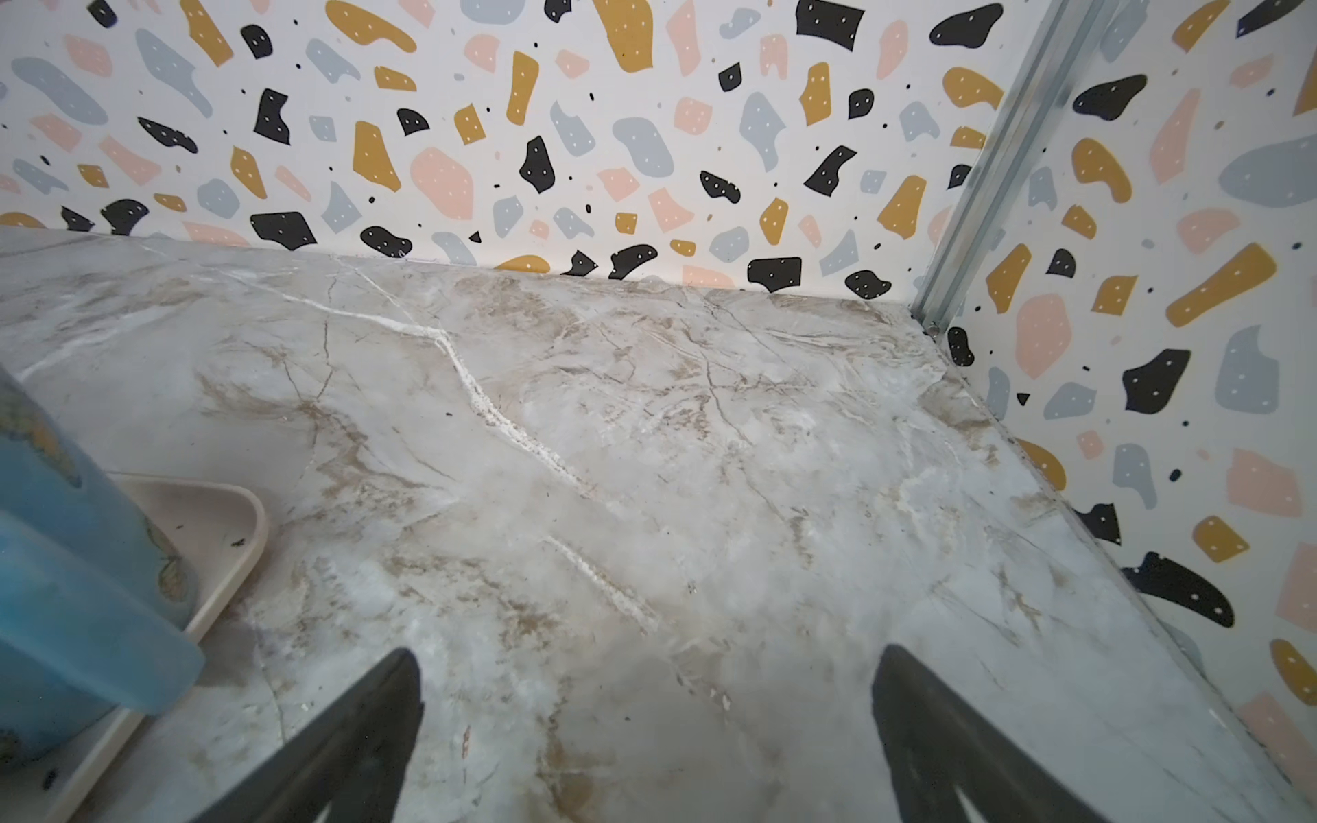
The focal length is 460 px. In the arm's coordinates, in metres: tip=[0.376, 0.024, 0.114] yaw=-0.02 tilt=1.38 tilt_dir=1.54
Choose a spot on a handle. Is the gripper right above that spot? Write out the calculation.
Handle: pixel (112, 641)
Going straight down, the gripper lands at: (621, 821)
Offset right in the picture ≈ -0.143 m
Offset up in the picture ≈ 0.021 m
Picture right, in the arm's axes = (cos(yaw), sin(yaw)) = (cos(-0.02), sin(-0.02)) = (1.000, -0.020)
Picture up, in the arm's axes = (-sin(yaw), cos(yaw)) = (0.020, 1.000)
Move = offset right × picture right + offset up × picture up = -0.143 × (1.000, -0.020) + 0.021 × (0.020, 1.000) = (-0.143, 0.024) m
Goal = tip + move = (0.376, 0.024) + (-0.143, 0.024) = (0.233, 0.048) m
Length of the move = √((-0.143)² + 0.024²) = 0.145 m
Lined up (within 0.02 m)? 0.145 ≥ 0.02, so no
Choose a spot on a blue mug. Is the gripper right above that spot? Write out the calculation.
Blue mug: pixel (98, 584)
Going straight down, the gripper lands at: (621, 821)
Offset right in the picture ≈ -0.145 m
Offset up in the picture ≈ 0.028 m
Picture right, in the arm's axes = (cos(yaw), sin(yaw)) = (cos(-0.02), sin(-0.02)) = (1.000, -0.020)
Picture up, in the arm's axes = (-sin(yaw), cos(yaw)) = (0.020, 1.000)
Move = offset right × picture right + offset up × picture up = -0.145 × (1.000, -0.020) + 0.028 × (0.020, 1.000) = (-0.144, 0.031) m
Goal = tip + move = (0.376, 0.024) + (-0.144, 0.031) = (0.232, 0.055) m
Length of the move = √((-0.144)² + 0.031²) = 0.147 m
Lined up (within 0.02 m)? 0.147 ≥ 0.02, so no
